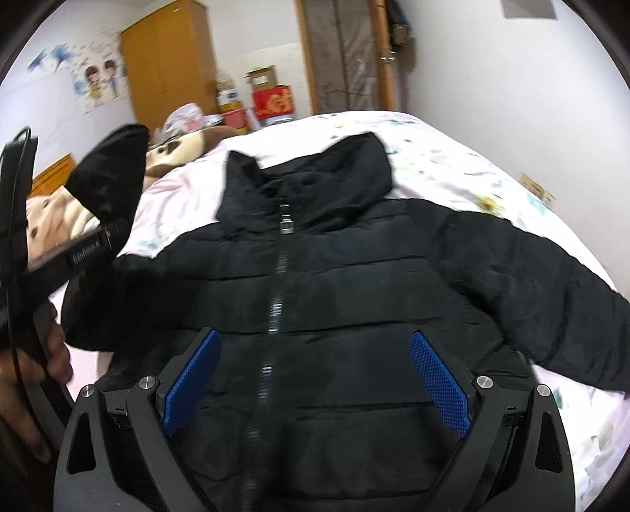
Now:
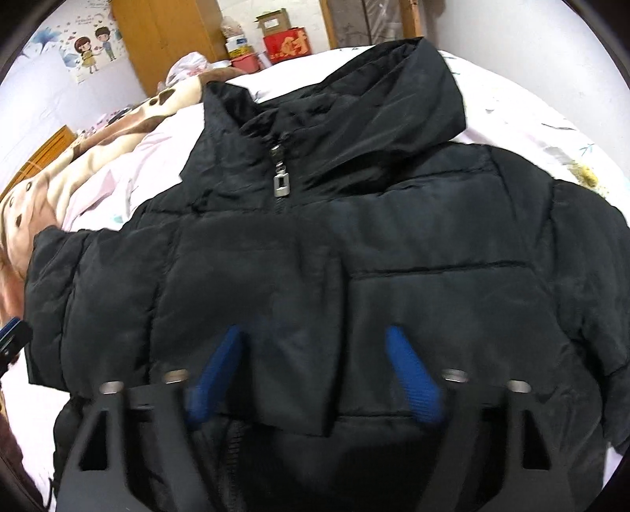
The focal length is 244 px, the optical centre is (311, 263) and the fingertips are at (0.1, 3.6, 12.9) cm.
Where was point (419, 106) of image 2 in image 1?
[365, 180]
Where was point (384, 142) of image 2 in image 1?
[344, 203]
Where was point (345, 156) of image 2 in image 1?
[324, 211]
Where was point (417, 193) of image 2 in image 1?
[362, 228]
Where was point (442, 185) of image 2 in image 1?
[376, 223]
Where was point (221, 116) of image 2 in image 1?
[243, 180]
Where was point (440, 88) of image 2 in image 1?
[377, 167]
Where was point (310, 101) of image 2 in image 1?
[303, 176]
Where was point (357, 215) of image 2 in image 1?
[329, 240]
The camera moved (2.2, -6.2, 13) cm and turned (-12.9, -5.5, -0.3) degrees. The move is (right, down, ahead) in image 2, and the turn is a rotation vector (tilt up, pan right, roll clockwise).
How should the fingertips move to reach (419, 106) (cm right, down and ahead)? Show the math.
In image 1: (365, 180)
Lens distortion: too large to triangulate
Estimated depth ≈ 14.9 cm
Right of the camera ≈ 8.5 cm
Down from the camera ≈ -12.4 cm
From the fingertips = (right, down, depth) - fingertips = (8.5, -12.4, 14.9) - (0.1, 3.6, 12.9) = (8.4, -16.0, 2.0) cm
Between the fingers? no
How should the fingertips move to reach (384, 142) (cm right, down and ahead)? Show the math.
In image 1: (344, 203)
Lens distortion: too large to triangulate
Estimated depth ≈ 15.7 cm
Right of the camera ≈ 5.3 cm
Down from the camera ≈ -8.9 cm
From the fingertips = (right, down, depth) - fingertips = (5.3, -8.9, 15.7) - (0.1, 3.6, 12.9) = (5.2, -12.5, 2.8) cm
Between the fingers? no
